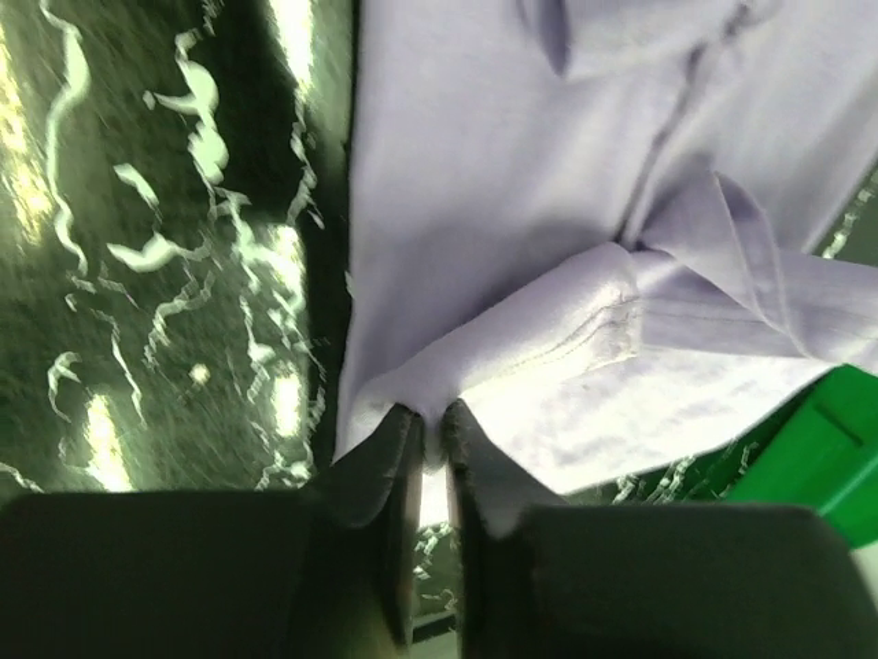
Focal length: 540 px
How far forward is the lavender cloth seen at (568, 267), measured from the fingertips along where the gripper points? ~4.8cm
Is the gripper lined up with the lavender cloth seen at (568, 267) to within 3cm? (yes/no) no
